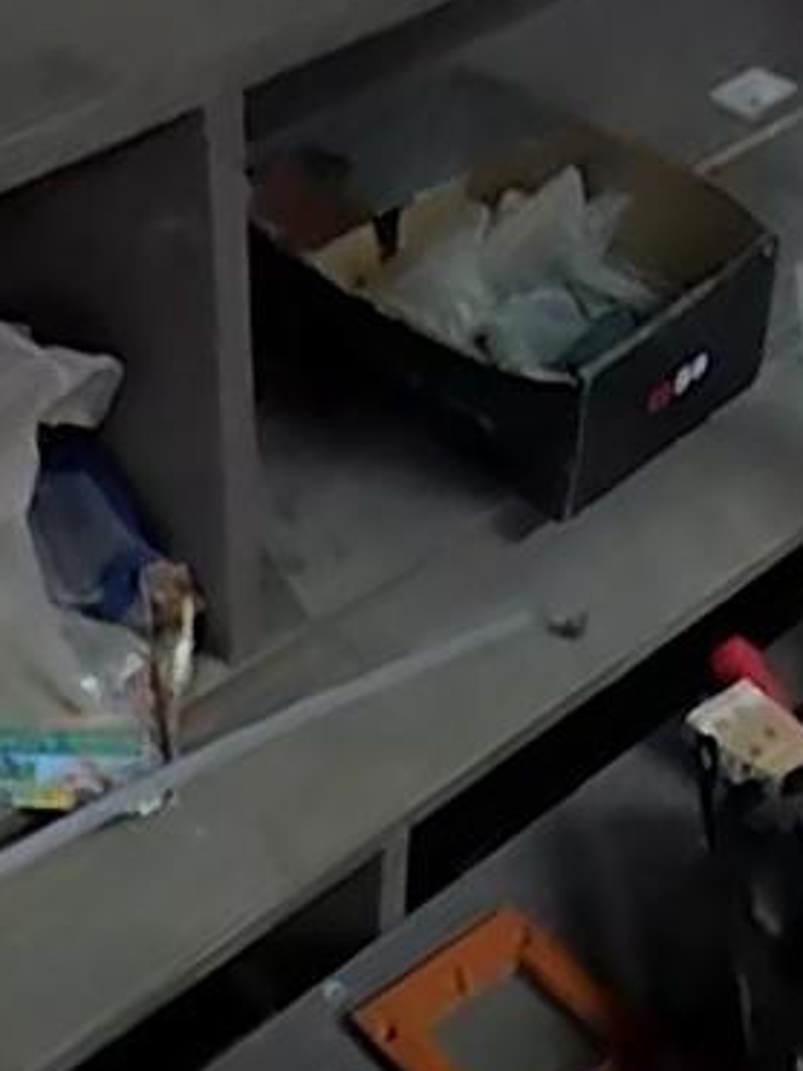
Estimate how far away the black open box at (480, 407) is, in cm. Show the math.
Endpoints: (281, 132), (716, 414)
Real size: about 29.6 cm
Size in pixels = sqrt((716 - 281)^2 + (414 - 132)^2) = 518 px
Focal length: about 1730 px
Depth = focal length * real size / size in pixels = 1730 * 29.6 / 518 = 98.9 cm
